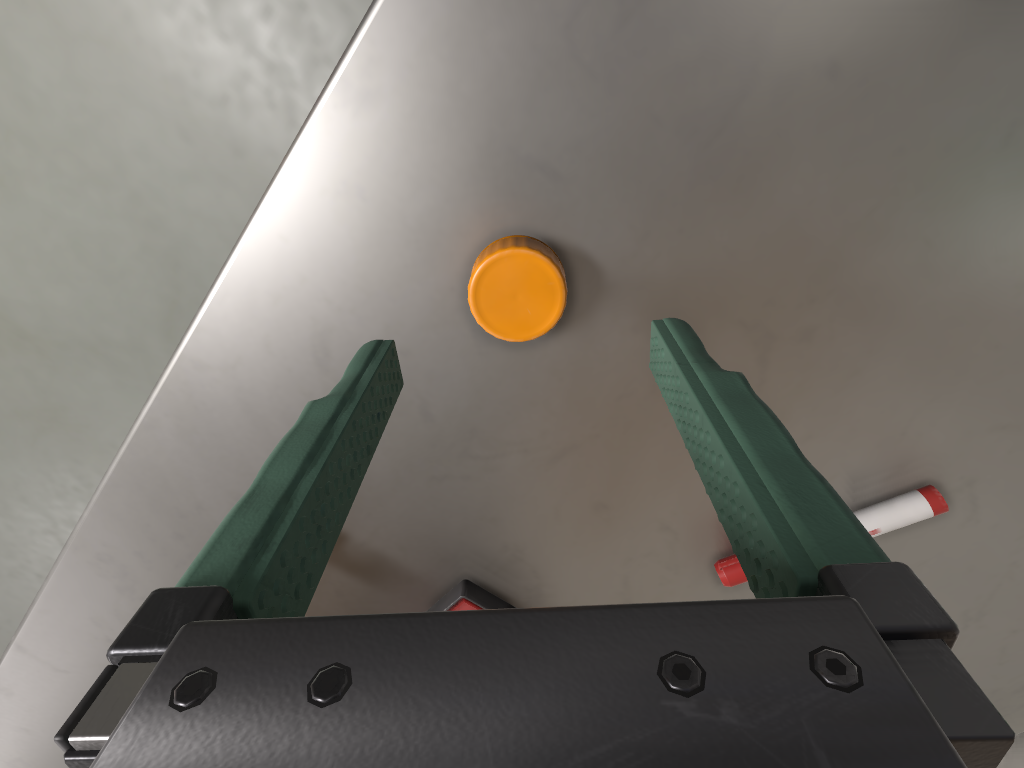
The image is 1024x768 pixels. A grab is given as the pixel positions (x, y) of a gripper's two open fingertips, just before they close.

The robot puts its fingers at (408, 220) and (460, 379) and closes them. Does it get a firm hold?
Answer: No

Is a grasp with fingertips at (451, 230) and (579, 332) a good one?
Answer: Yes

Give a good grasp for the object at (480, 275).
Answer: [[449, 280], [586, 286]]

